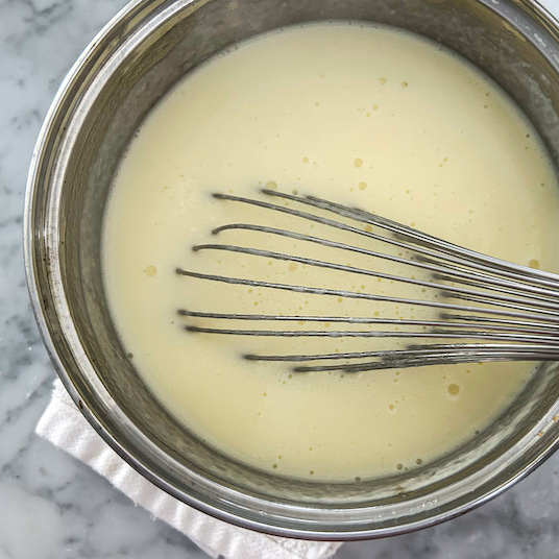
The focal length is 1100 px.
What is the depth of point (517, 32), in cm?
39.1
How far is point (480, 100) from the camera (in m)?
0.43
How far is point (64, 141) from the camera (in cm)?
37.8
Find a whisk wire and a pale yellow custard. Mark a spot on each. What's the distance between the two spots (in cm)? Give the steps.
Whisk wire: pixel (455, 274), depth ≈ 35.7 cm
Pale yellow custard: pixel (338, 154), depth ≈ 42.0 cm
Difference across the image ≈ 5.9 cm
Depth difference = 42.0 - 35.7 = 6.3 cm
Total distance = sqrt(difference across the image^2 + depth difference^2) = sqrt(5.9^2 + 6.3^2) = 8.6 cm
